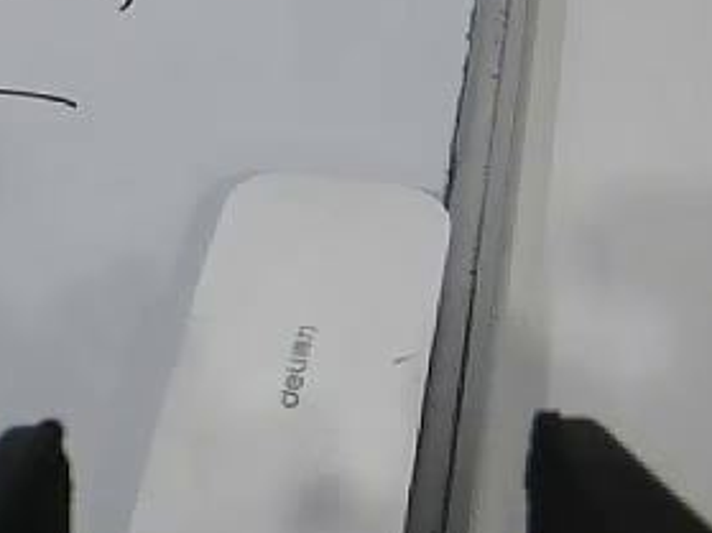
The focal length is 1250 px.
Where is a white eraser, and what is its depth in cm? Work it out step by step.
Position in the image: (287, 419)
Endpoints: (164, 404), (414, 442)
Apparent size = √((414 − 164)² + (442 − 404)²) = 253 px
Actual size ≈ 6.0 cm
Distance = focal length × actual size / apparent size = 1250 × 6.0 / 253 = 29.6 cm
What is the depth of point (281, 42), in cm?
40.7
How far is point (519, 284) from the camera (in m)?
0.36
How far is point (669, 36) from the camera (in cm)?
41.0
